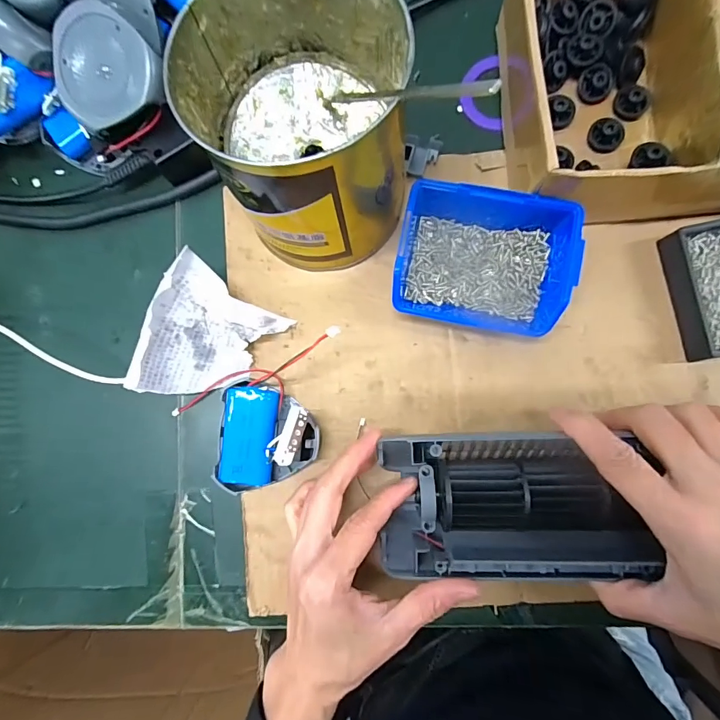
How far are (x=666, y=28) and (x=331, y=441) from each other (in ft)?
1.18

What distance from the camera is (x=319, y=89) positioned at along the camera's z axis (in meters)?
0.28

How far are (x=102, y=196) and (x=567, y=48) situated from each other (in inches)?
14.57

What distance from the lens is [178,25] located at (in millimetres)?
217

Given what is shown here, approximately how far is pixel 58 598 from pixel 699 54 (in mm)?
566

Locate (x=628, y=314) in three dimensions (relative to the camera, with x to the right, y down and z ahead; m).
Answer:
(0.193, -0.031, 0.307)

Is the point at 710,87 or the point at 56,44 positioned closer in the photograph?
the point at 710,87

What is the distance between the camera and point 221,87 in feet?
0.86

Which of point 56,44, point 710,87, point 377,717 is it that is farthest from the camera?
point 377,717

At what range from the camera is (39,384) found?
328 mm

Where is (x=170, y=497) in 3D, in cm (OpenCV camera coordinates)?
(-14.5, 10.6, 30.8)

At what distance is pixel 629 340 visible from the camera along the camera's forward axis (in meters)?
0.30

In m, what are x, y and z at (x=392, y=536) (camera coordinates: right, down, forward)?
(0.021, 0.117, 0.268)

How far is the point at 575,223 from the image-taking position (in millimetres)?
269

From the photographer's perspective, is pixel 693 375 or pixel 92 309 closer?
pixel 693 375

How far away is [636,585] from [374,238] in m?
0.27

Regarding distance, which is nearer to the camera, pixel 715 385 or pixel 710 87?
pixel 710 87

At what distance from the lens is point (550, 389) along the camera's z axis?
299mm

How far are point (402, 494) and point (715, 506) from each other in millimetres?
150

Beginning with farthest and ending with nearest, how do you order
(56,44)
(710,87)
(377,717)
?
(377,717), (56,44), (710,87)

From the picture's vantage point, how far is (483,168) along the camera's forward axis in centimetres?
32.2

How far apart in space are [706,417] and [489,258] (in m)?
0.16

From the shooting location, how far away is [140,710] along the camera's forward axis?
1.904 feet
